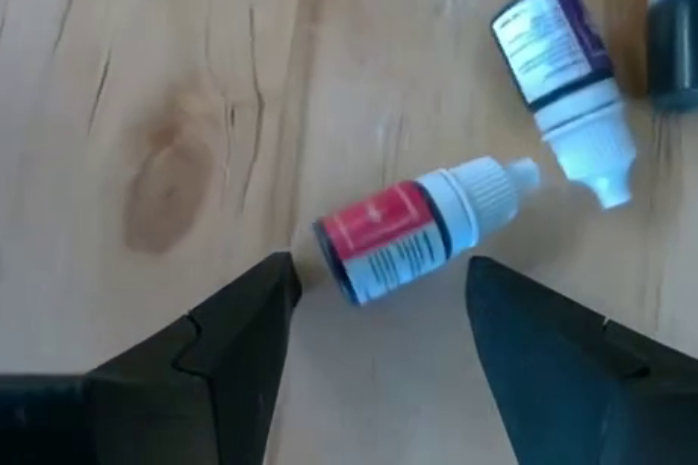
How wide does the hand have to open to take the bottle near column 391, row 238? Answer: 1.6 centimetres.
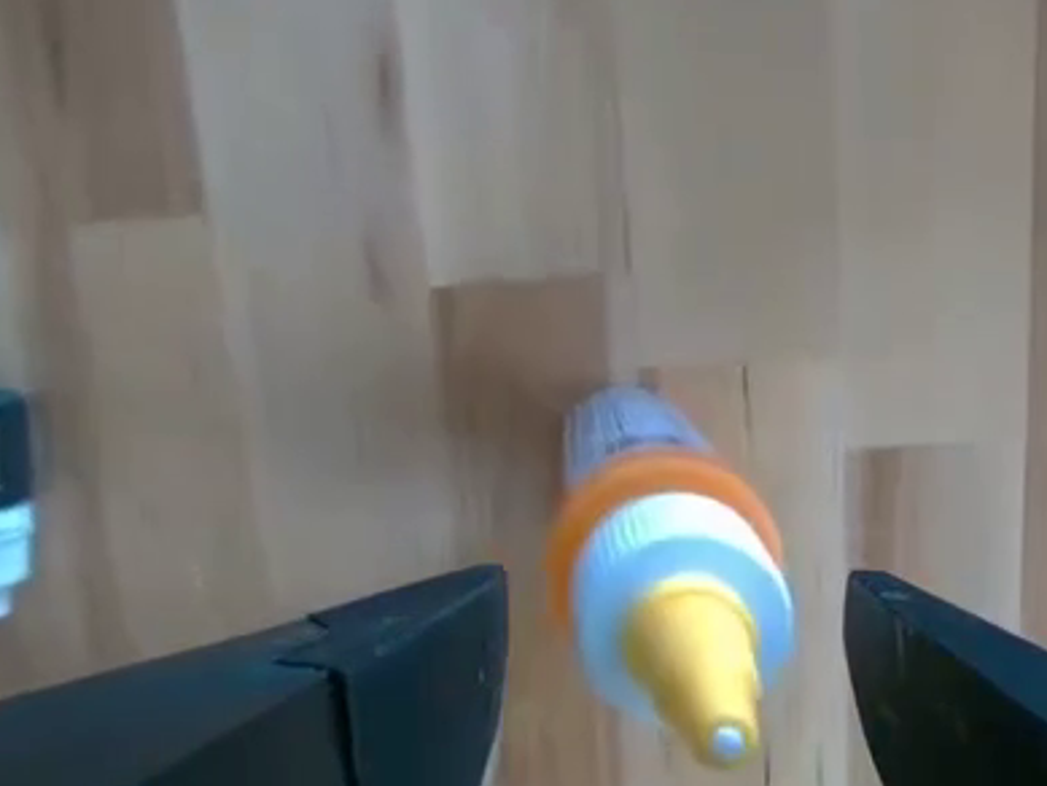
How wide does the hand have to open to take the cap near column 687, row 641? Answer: 1.4 centimetres.
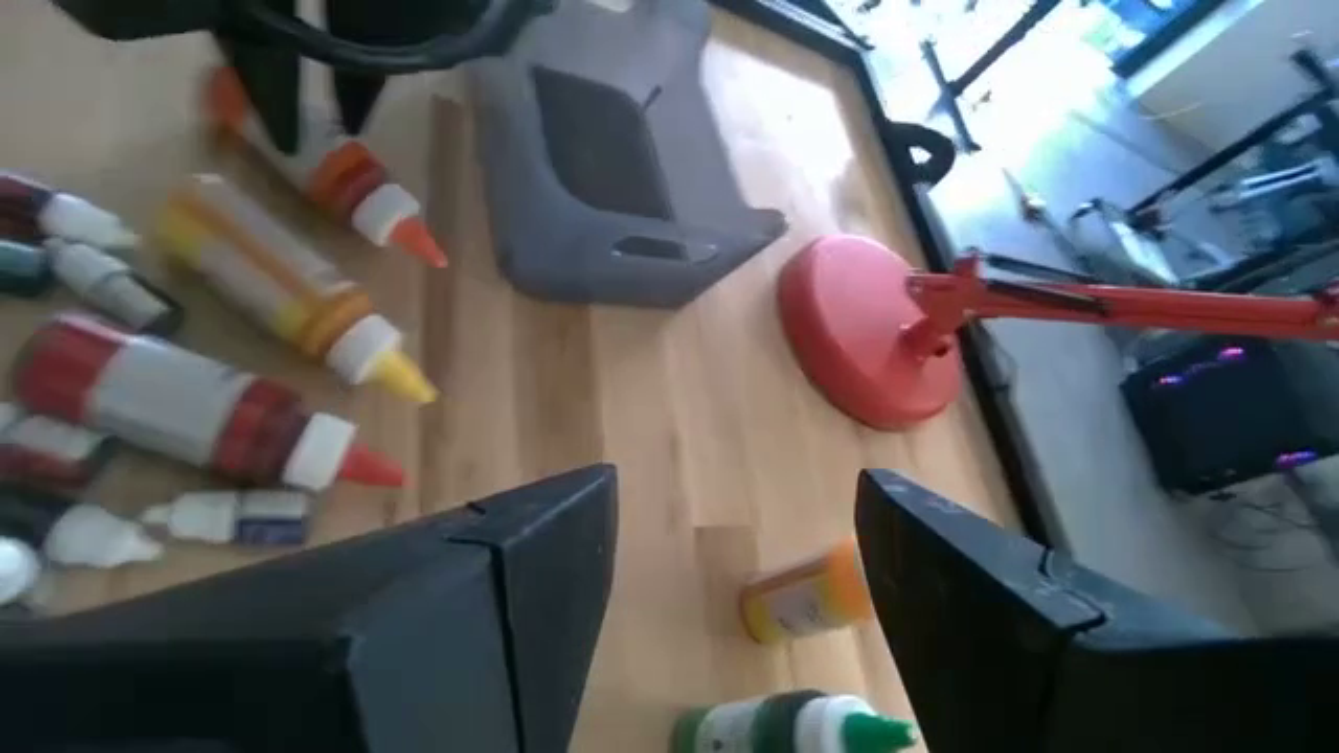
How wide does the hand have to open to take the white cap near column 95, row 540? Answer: 1.7 centimetres.
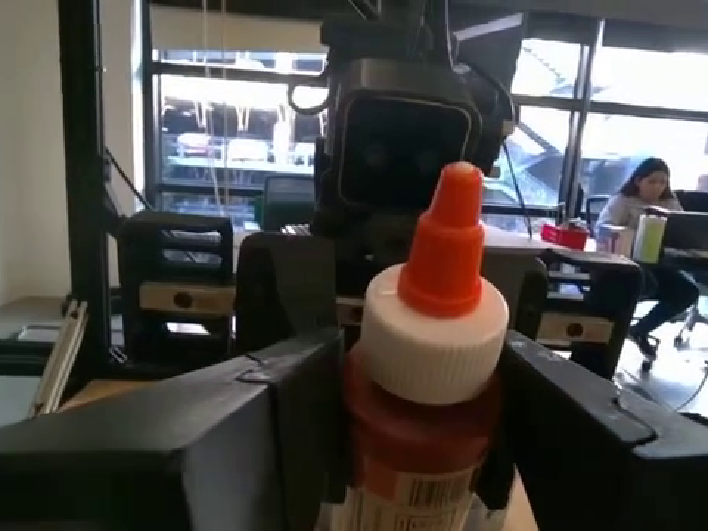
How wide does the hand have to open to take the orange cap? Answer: 1.2 centimetres.
